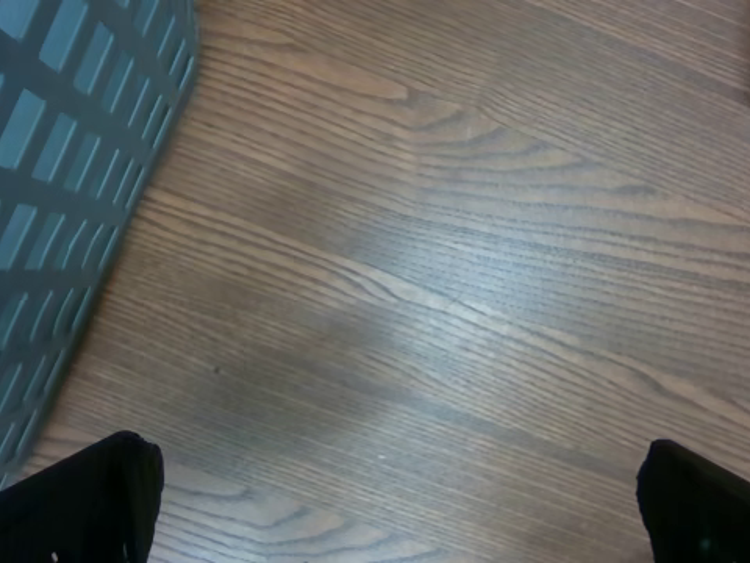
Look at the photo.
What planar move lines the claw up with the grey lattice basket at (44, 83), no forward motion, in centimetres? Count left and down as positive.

11.7, -5.8

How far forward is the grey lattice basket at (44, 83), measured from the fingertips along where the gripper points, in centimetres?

11.0

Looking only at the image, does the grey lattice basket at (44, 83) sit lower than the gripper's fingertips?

no

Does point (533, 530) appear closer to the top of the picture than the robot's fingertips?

no

